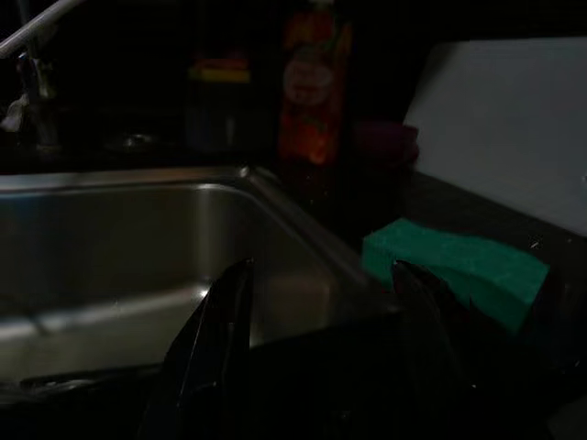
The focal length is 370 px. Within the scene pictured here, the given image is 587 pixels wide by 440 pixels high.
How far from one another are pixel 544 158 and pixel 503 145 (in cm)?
5.2

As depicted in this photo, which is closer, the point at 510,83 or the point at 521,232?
the point at 521,232

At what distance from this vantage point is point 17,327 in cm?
48.4

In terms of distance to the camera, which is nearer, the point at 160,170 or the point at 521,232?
the point at 521,232

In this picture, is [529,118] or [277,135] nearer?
[529,118]

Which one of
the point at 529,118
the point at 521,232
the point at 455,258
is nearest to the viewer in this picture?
the point at 455,258

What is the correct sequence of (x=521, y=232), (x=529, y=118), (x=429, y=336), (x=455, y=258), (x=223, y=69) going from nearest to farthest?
(x=429, y=336), (x=455, y=258), (x=521, y=232), (x=529, y=118), (x=223, y=69)

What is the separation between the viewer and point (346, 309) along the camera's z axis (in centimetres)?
30.3

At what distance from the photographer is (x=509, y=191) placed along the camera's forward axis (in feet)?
1.524

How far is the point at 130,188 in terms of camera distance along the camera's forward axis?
0.504 metres

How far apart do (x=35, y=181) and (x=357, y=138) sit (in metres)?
0.424

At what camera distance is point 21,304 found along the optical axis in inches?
19.37

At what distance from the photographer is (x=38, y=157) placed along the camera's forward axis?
48.3 centimetres

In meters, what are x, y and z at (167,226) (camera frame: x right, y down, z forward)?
(-0.179, 0.021, 0.536)

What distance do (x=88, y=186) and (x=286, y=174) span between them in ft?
0.859

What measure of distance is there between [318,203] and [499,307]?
0.232 m

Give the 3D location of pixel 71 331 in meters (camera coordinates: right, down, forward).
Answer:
(-0.296, 0.162, 0.500)

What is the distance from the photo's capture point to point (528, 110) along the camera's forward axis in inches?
18.02

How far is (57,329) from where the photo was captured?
0.499 meters

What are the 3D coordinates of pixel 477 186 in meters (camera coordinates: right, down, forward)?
(0.252, -0.034, 0.499)

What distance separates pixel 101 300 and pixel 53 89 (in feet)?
0.952

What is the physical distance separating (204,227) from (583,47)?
522 millimetres

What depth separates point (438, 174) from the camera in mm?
548
